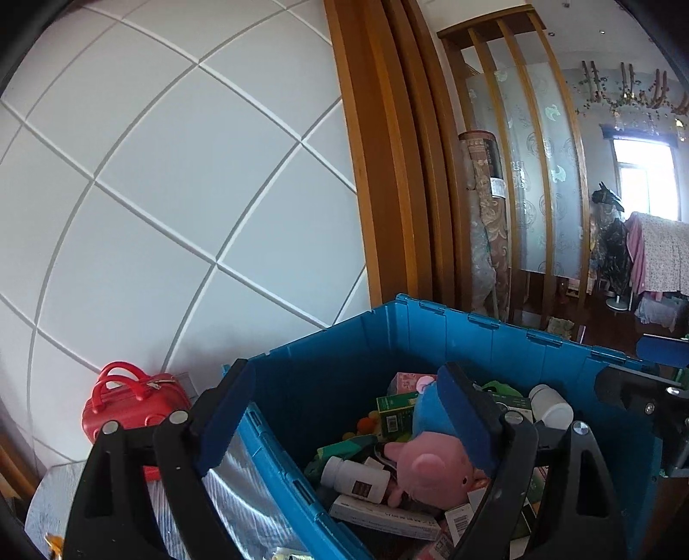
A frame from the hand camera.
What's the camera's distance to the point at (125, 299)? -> Around 19 inches
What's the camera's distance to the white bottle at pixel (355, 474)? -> Around 10 inches
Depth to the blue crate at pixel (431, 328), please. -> Around 20 inches
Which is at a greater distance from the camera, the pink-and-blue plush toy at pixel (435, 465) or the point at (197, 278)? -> The point at (197, 278)
